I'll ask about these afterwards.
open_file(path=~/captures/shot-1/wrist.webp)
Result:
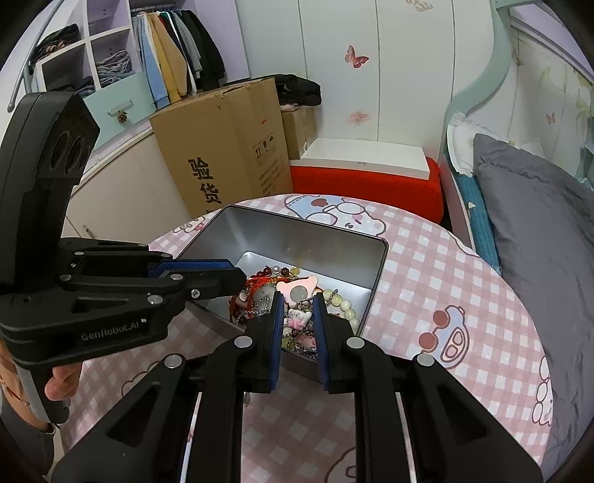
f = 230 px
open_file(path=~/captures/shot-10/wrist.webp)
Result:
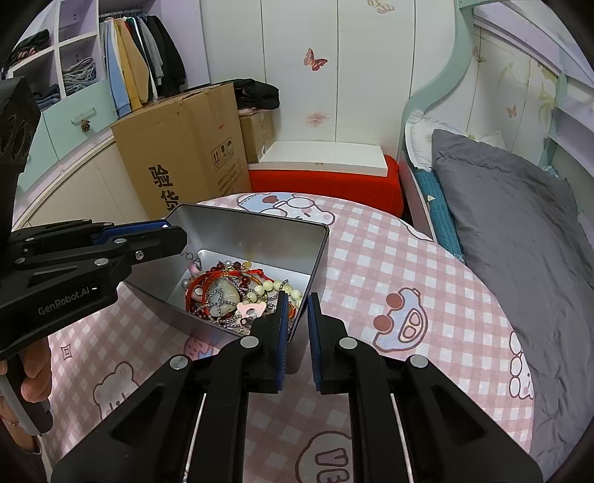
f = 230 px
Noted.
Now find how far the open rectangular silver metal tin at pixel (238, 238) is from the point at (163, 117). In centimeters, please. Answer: 64.6 cm
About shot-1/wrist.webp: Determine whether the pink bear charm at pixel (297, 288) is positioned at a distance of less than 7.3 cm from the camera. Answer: No
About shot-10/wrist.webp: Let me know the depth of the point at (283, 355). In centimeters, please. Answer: 7.7 cm
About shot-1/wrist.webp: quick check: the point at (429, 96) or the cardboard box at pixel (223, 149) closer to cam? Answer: The cardboard box at pixel (223, 149)
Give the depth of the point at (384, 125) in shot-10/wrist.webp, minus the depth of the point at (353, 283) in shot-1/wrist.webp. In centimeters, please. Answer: 89.2 cm
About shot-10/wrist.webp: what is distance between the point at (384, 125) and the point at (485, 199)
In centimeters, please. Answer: 72.2 cm
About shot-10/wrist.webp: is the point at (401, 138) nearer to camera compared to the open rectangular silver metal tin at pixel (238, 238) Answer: No
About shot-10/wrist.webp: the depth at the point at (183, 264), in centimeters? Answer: 21.9 cm
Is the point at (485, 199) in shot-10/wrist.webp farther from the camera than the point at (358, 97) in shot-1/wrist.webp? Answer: No
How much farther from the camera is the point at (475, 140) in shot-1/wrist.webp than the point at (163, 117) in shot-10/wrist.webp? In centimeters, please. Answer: 18.2 cm
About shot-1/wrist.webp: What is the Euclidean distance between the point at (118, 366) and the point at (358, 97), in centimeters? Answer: 135.0 cm
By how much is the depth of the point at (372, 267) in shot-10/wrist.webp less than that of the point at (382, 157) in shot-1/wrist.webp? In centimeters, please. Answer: 79.5 cm
